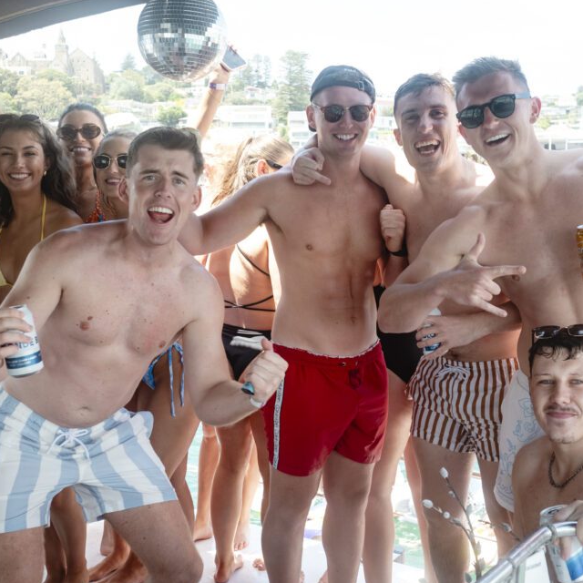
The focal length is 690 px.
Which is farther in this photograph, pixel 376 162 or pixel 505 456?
pixel 376 162

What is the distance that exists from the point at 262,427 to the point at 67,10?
2.89 metres

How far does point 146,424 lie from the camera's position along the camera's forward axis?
236 cm

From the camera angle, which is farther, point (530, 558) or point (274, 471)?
point (274, 471)

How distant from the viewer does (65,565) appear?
2.89 m

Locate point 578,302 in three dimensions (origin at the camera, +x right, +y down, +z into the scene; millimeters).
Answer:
(861, 34, 2069)

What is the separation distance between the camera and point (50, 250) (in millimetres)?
2089

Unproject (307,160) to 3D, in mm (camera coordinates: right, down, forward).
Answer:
(60, -495, 2618)

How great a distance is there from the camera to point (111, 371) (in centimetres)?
219

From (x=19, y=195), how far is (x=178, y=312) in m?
1.13

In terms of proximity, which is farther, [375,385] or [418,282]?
[375,385]

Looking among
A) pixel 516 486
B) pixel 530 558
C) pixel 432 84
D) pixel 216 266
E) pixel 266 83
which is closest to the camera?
pixel 530 558

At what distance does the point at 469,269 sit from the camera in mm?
2000

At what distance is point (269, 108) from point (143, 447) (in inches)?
238

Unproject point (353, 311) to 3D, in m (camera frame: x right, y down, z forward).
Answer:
(0.24, 0.08, 2.67)

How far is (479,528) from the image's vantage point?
393 cm

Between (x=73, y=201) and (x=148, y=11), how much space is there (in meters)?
0.87

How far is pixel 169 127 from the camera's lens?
7.42ft

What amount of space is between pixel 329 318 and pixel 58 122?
5.75ft

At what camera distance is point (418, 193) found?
2.60 metres

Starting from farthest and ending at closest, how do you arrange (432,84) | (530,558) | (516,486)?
(432,84) → (516,486) → (530,558)

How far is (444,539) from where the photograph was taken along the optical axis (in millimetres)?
2513

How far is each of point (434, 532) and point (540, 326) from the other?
3.06ft
